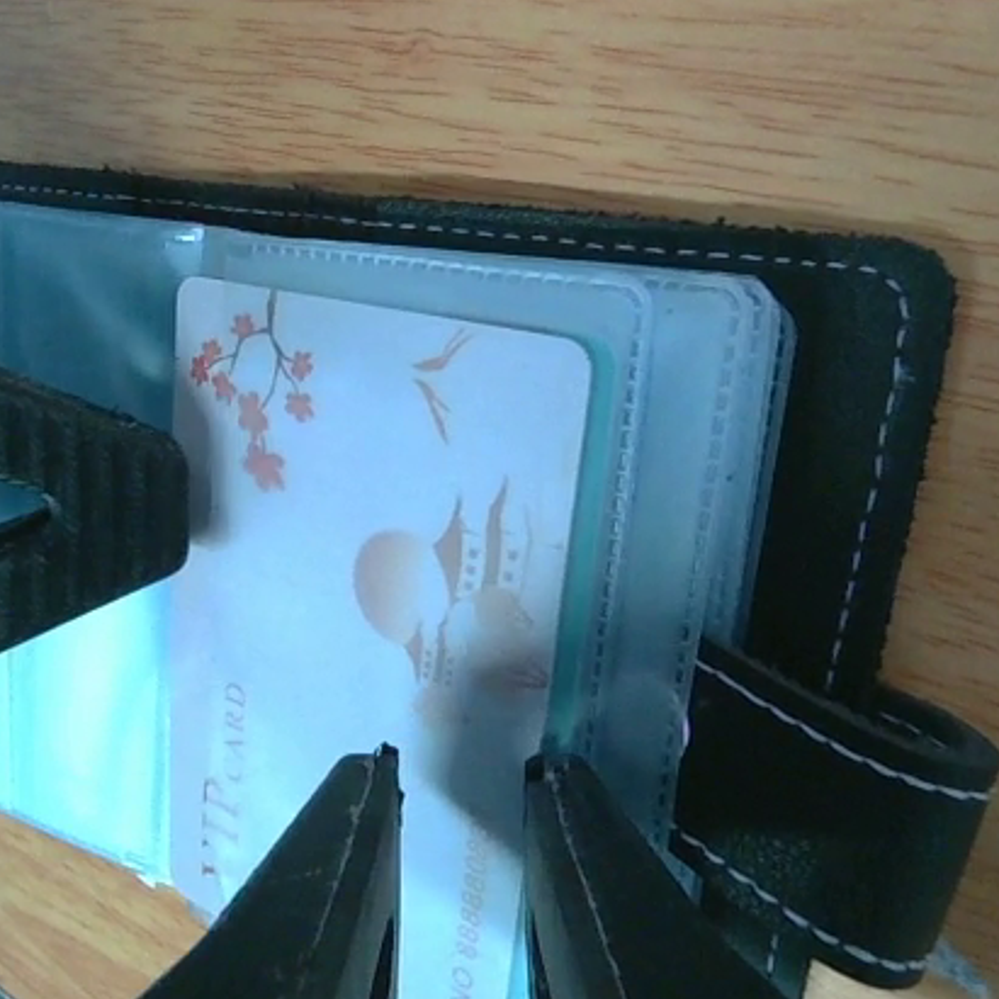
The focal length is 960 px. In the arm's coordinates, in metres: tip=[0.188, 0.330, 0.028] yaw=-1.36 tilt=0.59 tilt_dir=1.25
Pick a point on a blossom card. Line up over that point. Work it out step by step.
Blossom card: pixel (373, 582)
Spot straight below the gripper: (485, 784)
Gap right in the image ≈ -0.014 m
Gap up in the image ≈ 0.019 m
Image right, in the arm's axes = (cos(yaw), sin(yaw)) = (cos(-1.36), sin(-1.36)) = (0.209, -0.978)
Image up, in the arm's axes = (-sin(yaw), cos(yaw)) = (0.978, 0.209)
Move = gap right × image right + gap up × image up = -0.014 × (0.209, -0.978) + 0.019 × (0.978, 0.209) = (0.016, 0.018) m
Target = tip + move = (0.188, 0.330) + (0.016, 0.018) = (0.204, 0.348) m
Distance to move = √(0.016² + 0.018²) = 0.024 m
Lined up to begin with (within 0.02 m)? 0.024 ≥ 0.02, so no
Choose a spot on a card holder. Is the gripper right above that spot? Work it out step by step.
Card holder: pixel (793, 898)
Spot straight below the gripper: (485, 784)
Gap right in the image ≈ 0.031 m
Gap up in the image ≈ -0.002 m
Image right, in the arm's axes = (cos(yaw), sin(yaw)) = (cos(-1.36), sin(-1.36)) = (0.209, -0.978)
Image up, in the arm's axes = (-sin(yaw), cos(yaw)) = (0.978, 0.209)
Move = gap right × image right + gap up × image up = 0.031 × (0.209, -0.978) + (-0.002) × (0.978, 0.209) = (0.005, -0.031) m
Target = tip + move = (0.188, 0.330) + (0.005, -0.031) = (0.193, 0.299) m
Distance to move = √(0.005² + (-0.031)²) = 0.031 m
Lined up (within 0.02 m)? 0.031 ≥ 0.02, so no
